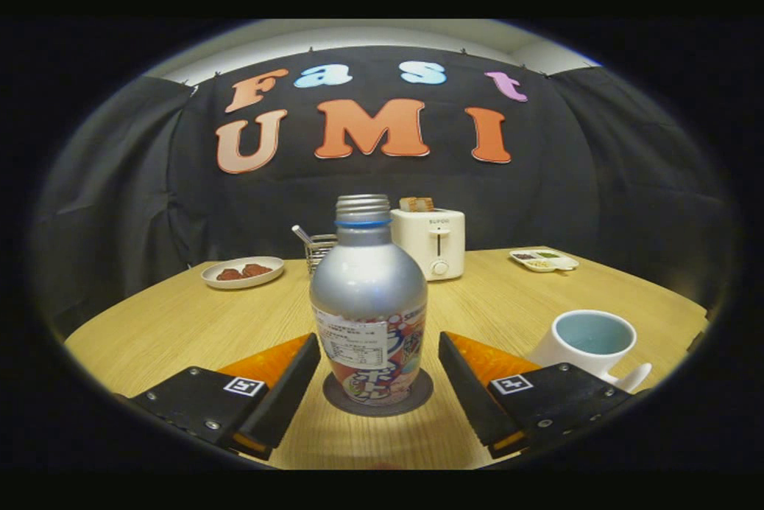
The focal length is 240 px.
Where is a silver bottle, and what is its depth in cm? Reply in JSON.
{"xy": [369, 304], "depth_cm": 11.2}
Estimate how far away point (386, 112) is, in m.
0.64
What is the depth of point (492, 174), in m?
0.66
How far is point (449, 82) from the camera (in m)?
0.58
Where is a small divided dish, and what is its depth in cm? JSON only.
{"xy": [543, 259], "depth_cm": 46.8}
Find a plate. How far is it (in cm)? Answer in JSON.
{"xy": [242, 272], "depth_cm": 51.0}
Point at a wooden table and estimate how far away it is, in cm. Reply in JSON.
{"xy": [189, 326], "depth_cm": 27.4}
